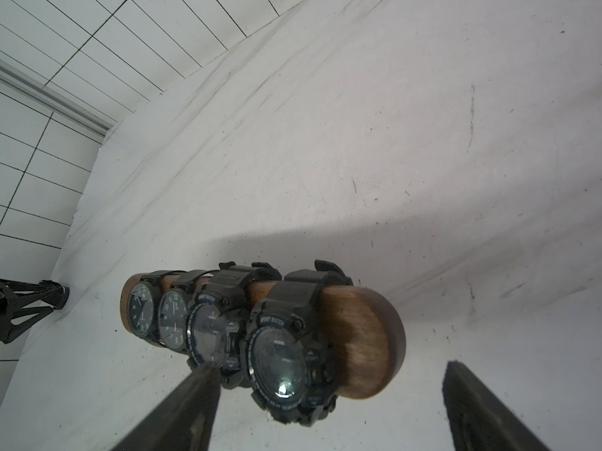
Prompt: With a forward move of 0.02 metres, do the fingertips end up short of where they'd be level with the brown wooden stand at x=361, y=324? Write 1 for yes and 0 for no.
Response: 1

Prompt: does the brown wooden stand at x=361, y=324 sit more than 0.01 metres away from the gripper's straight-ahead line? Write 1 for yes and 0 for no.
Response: 1

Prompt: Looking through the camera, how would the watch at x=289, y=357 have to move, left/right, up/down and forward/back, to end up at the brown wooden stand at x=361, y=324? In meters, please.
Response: 0.035 to the right / 0.016 up / 0.002 back

